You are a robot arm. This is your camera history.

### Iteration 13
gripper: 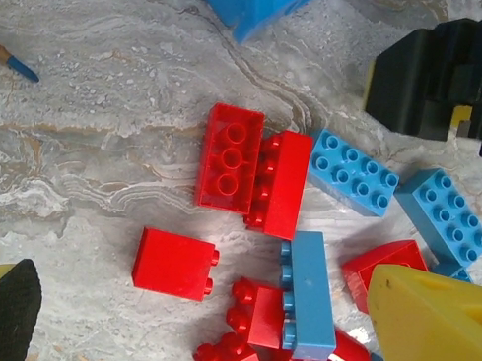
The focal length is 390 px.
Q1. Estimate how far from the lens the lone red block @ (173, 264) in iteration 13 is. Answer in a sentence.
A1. As far as I can tell, the lone red block @ (173, 264) in iteration 13 is 21.0 cm from the camera.


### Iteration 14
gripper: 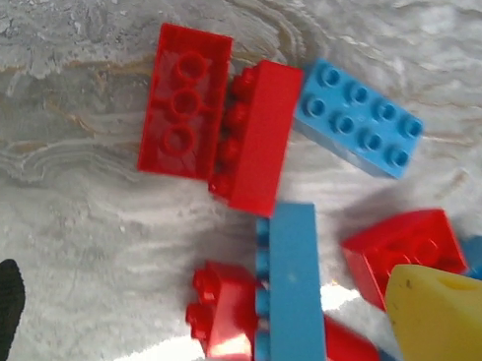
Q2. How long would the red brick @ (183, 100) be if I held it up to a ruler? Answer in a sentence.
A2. The maximum extent of the red brick @ (183, 100) is roughly 6.3 cm.

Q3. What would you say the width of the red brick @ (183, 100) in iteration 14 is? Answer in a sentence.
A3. The real width of the red brick @ (183, 100) in iteration 14 is roughly 3.2 cm.

